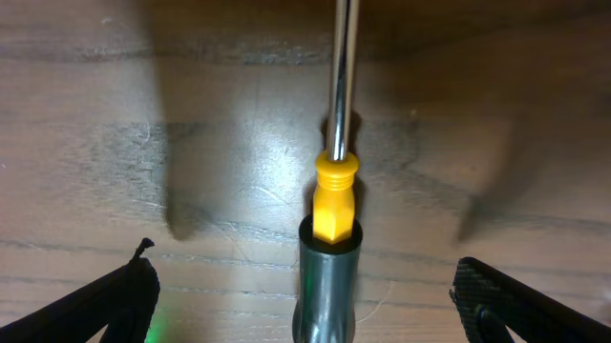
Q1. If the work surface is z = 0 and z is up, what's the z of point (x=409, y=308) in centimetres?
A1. It's 0.0 centimeters up.

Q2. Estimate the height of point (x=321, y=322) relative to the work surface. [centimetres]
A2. Its height is 1.8 centimeters.

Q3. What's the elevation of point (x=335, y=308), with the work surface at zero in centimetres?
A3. Its height is 1.8 centimeters.

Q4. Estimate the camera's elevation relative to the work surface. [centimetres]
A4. The camera is at 7.1 centimeters.

